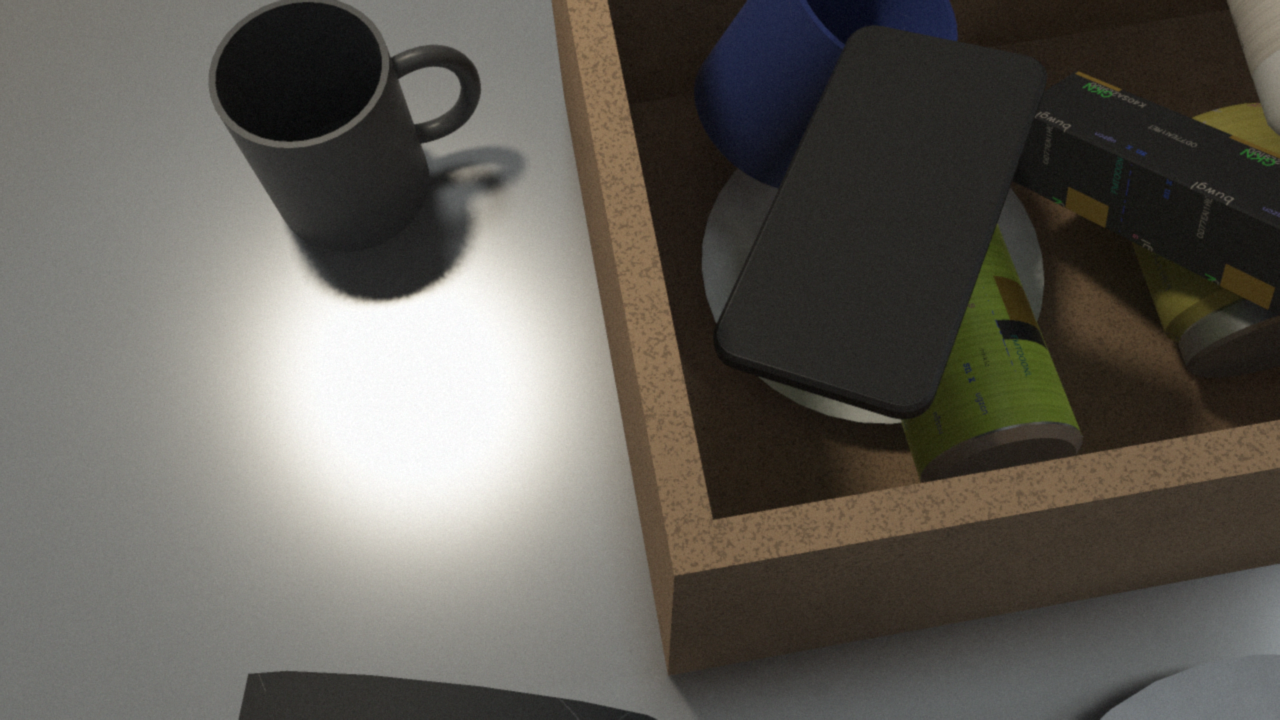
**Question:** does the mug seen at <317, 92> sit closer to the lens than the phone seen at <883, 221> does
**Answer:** No.

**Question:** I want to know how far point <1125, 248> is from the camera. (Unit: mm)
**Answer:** Approximately 575 millimetres.

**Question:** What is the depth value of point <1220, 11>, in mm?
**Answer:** Approximately 626 millimetres.

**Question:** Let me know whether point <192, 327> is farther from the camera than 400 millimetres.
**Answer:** Yes.

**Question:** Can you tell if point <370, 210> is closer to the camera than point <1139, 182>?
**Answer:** No.

